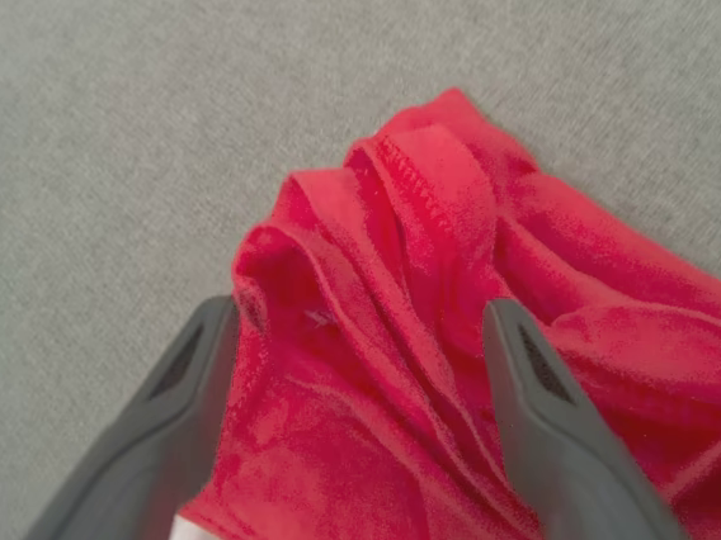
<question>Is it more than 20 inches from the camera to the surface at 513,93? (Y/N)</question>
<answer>N.</answer>
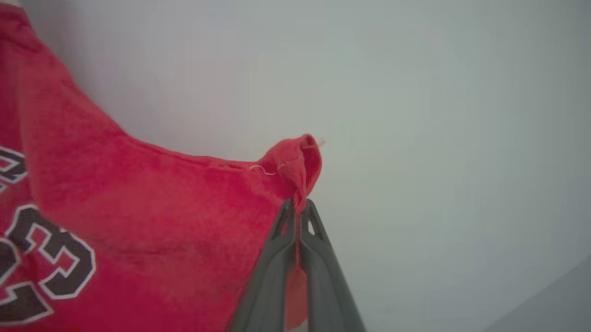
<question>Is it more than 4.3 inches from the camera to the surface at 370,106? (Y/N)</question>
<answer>Y.</answer>
